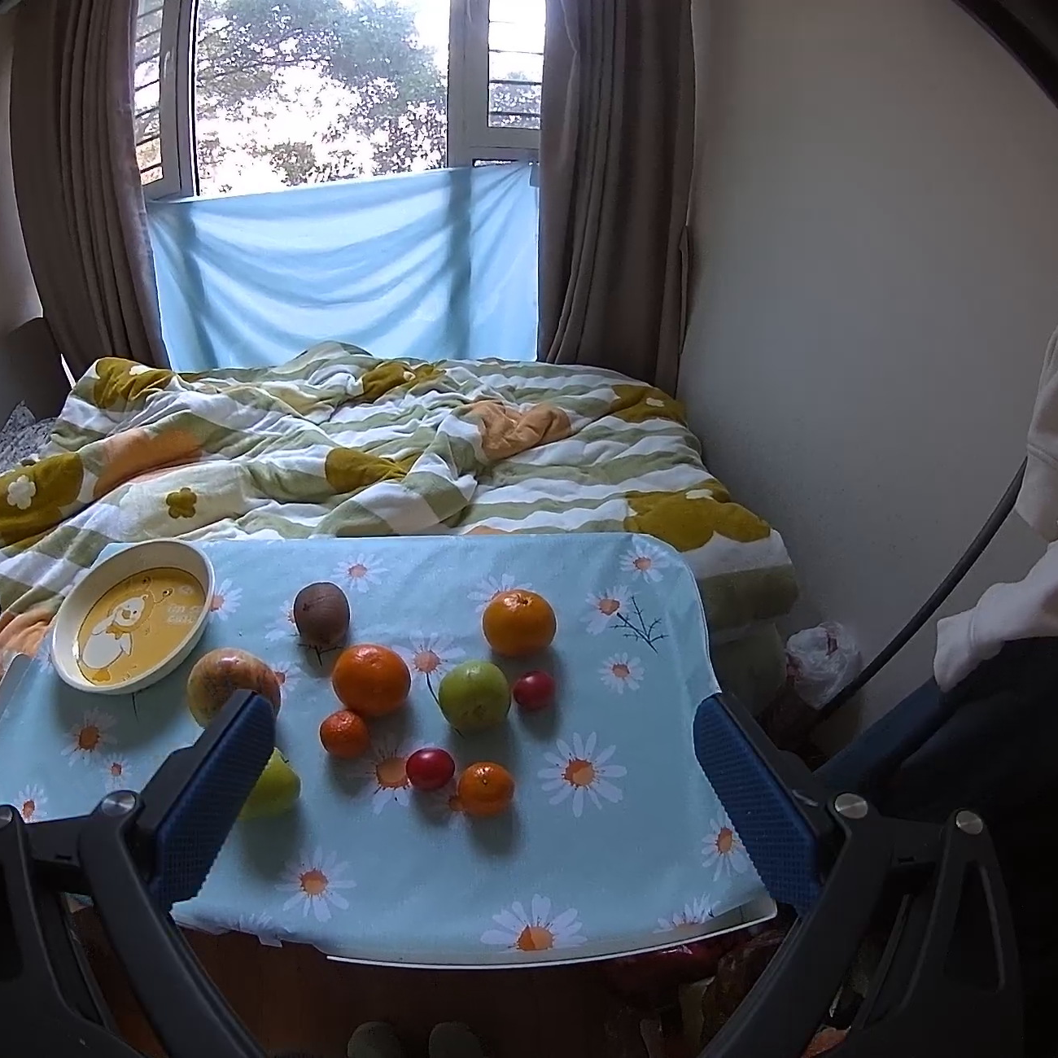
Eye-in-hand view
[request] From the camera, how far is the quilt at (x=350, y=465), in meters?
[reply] approx. 0.890 m
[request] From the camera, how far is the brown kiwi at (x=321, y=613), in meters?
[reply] approx. 0.406 m
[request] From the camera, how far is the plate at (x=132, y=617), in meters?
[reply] approx. 0.424 m
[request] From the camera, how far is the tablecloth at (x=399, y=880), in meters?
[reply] approx. 0.275 m
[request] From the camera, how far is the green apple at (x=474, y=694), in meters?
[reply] approx. 0.338 m
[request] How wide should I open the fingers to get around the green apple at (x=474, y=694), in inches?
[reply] approx. 2.0 in
